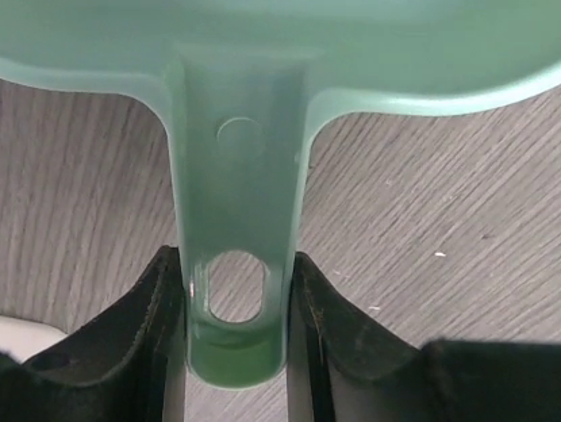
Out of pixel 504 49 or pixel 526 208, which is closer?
pixel 504 49

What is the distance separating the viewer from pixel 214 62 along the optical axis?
0.098 metres

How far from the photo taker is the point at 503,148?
0.457 ft

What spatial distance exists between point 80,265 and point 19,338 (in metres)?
0.049

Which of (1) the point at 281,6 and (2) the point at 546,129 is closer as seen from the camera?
(1) the point at 281,6

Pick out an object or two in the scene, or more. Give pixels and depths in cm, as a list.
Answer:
- green dustpan (235, 18): 10.8 cm

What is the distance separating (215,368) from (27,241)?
8.7 cm

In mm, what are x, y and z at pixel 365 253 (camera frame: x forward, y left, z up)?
(172, -27, -13)

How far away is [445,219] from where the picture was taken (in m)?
0.159

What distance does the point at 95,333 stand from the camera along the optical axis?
8.5 cm

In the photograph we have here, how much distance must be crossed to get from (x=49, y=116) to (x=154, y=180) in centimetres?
3.3

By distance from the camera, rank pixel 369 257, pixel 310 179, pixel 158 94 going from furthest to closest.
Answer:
pixel 369 257
pixel 310 179
pixel 158 94

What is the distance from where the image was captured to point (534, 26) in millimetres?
97

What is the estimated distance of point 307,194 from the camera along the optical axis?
154mm

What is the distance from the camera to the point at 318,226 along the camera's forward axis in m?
0.164

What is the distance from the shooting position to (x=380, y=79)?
3.84 inches

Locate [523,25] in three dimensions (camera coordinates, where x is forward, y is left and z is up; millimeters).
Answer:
(99, -45, 34)

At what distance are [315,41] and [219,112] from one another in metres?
0.024
